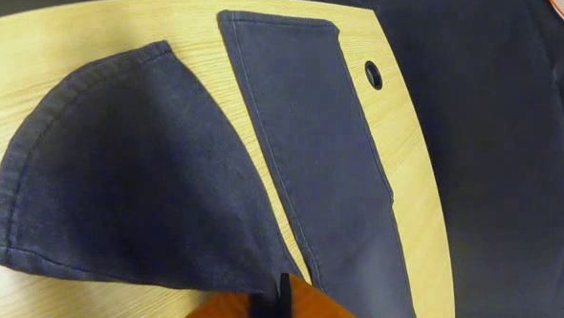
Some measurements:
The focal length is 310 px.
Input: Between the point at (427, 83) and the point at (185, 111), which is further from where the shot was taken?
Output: For the point at (185, 111) versus the point at (427, 83), the deeper object is the point at (427, 83).
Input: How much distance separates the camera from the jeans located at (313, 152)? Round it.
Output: The scene depth at the jeans located at (313, 152) is 36 centimetres.
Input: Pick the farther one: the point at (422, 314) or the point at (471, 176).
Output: Between the point at (422, 314) and the point at (471, 176), the more distant from the lens is the point at (471, 176).
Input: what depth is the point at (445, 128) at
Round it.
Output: Seen from the camera, the point at (445, 128) lies at a depth of 67 centimetres.
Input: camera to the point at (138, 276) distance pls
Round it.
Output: The z-distance from the camera to the point at (138, 276) is 17 centimetres.
